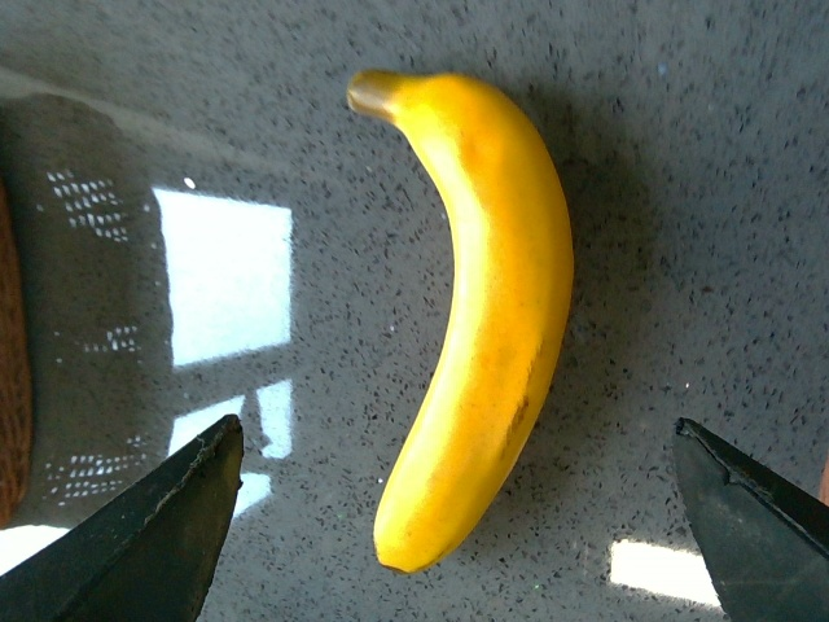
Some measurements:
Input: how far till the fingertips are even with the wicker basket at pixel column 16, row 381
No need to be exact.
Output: Roughly 6 inches.
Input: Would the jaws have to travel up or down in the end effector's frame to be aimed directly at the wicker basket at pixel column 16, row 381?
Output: Down.
